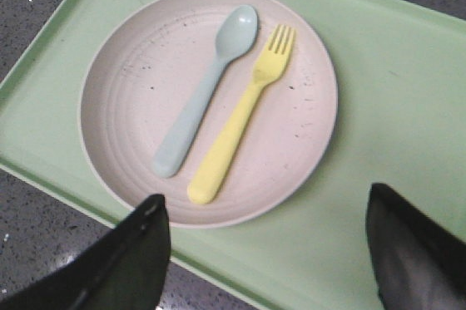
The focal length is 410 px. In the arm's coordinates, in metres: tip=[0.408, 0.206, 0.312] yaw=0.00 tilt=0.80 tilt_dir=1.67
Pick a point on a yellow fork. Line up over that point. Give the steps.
Yellow fork: pixel (269, 67)
Spot straight below the gripper: (301, 265)
Error right in the image ≈ -0.018 m
Error up in the image ≈ 0.154 m
Image right, in the arm's axes = (cos(yaw), sin(yaw)) = (cos(0.00), sin(0.00)) = (1.000, 0.000)
Image up, in the arm's axes = (-sin(yaw), cos(yaw)) = (0.000, 1.000)
Move = error right × image right + error up × image up = -0.018 × (1.000, 0.000) + 0.154 × (0.000, 1.000) = (-0.018, 0.154) m
Goal = tip + move = (0.408, 0.206) + (-0.018, 0.154) = (0.390, 0.360) m
Distance to move = √((-0.018)² + 0.154²) = 0.155 m
Lined up already (within 0.02 m)? 0.155 ≥ 0.02, so no
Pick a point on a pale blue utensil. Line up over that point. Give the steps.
Pale blue utensil: pixel (237, 33)
Spot straight below the gripper: (301, 265)
Error right in the image ≈ -0.045 m
Error up in the image ≈ 0.187 m
Image right, in the arm's axes = (cos(yaw), sin(yaw)) = (cos(0.00), sin(0.00)) = (1.000, 0.000)
Image up, in the arm's axes = (-sin(yaw), cos(yaw)) = (0.000, 1.000)
Move = error right × image right + error up × image up = -0.045 × (1.000, 0.000) + 0.187 × (0.000, 1.000) = (-0.045, 0.187) m
Goal = tip + move = (0.408, 0.206) + (-0.045, 0.187) = (0.363, 0.393) m
Distance to move = √((-0.045)² + 0.187²) = 0.192 m
Lined up already (within 0.02 m)? 0.192 ≥ 0.02, so no
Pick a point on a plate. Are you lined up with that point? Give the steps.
Plate: pixel (146, 69)
Spot straight below the gripper: (301, 265)
Error right in the image ≈ -0.124 m
Error up in the image ≈ 0.160 m
Image right, in the arm's axes = (cos(yaw), sin(yaw)) = (cos(0.00), sin(0.00)) = (1.000, 0.000)
Image up, in the arm's axes = (-sin(yaw), cos(yaw)) = (0.000, 1.000)
Move = error right × image right + error up × image up = -0.124 × (1.000, 0.000) + 0.160 × (0.000, 1.000) = (-0.124, 0.160) m
Goal = tip + move = (0.408, 0.206) + (-0.124, 0.160) = (0.284, 0.366) m
Distance to move = √((-0.124)² + 0.160²) = 0.202 m
Lined up (within 0.02 m)? 0.202 ≥ 0.02, so no
